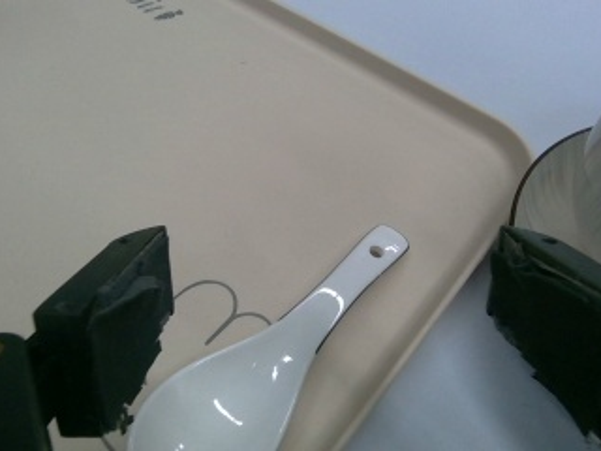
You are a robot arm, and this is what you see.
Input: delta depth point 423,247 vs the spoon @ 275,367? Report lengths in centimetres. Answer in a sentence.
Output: Depth difference is 3.9 centimetres.
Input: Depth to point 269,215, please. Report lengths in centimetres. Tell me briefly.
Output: 19.6 centimetres or so.
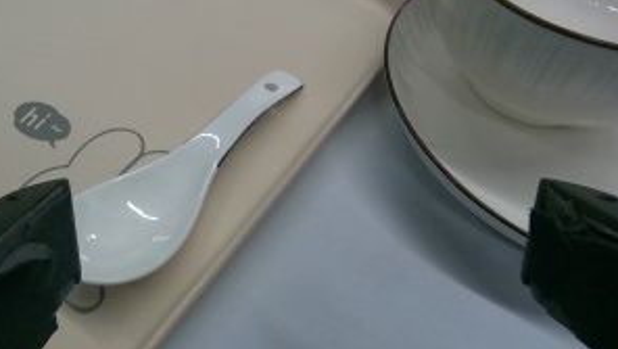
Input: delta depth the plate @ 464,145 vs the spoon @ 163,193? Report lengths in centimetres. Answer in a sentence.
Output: Depth difference is 3.5 centimetres.
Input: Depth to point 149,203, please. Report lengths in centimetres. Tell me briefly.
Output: 16.7 centimetres or so.
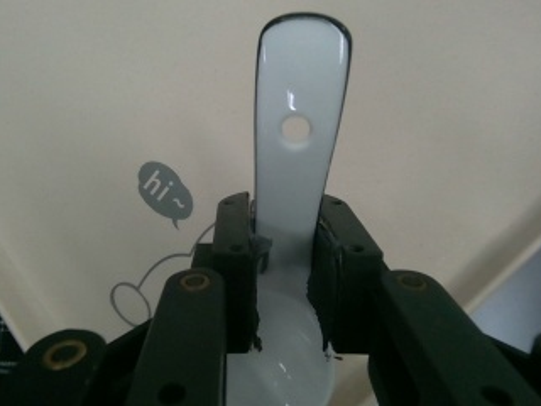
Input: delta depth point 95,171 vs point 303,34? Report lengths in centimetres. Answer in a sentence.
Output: Depth difference is 9.4 centimetres.
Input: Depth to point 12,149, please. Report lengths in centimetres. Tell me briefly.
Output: 17.6 centimetres or so.
